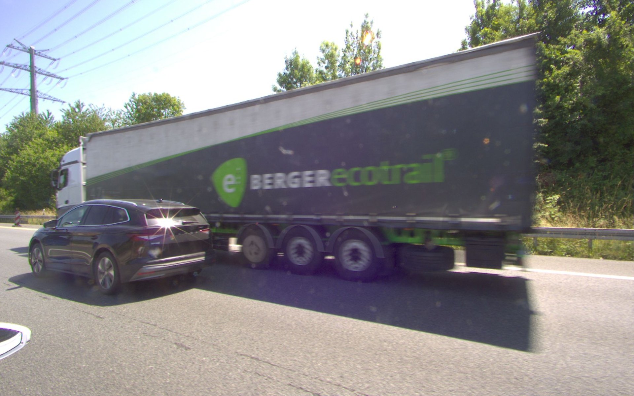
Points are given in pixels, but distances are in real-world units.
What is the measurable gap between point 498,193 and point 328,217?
3.03 m

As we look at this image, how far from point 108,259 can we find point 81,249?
2.80 ft

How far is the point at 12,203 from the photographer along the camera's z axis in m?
43.0

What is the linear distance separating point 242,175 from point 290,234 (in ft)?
5.99

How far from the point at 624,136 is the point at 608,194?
2.86m

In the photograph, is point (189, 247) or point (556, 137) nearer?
point (556, 137)

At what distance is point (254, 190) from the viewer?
7612mm

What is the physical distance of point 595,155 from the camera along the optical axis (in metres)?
14.2

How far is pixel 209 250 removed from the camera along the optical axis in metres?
6.18

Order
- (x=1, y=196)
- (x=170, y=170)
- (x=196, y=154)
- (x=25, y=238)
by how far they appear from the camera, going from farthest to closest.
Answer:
(x=1, y=196) > (x=25, y=238) > (x=170, y=170) > (x=196, y=154)

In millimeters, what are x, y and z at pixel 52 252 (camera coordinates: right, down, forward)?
(-5340, 941, 6550)

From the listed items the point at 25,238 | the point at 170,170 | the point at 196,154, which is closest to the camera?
the point at 196,154

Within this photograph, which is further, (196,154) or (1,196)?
(1,196)

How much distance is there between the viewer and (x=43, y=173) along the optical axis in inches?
1406

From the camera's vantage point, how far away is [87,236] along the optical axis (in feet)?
19.4

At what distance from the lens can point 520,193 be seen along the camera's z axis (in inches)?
192

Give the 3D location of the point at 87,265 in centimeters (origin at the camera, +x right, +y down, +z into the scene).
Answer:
(-413, 105, 582)

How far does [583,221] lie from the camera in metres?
11.6

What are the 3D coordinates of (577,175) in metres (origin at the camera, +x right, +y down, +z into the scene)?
(10.94, -1.16, 13.62)

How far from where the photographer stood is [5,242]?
13648mm

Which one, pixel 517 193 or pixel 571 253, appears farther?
pixel 571 253

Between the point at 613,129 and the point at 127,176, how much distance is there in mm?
19005

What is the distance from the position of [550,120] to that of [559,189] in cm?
97
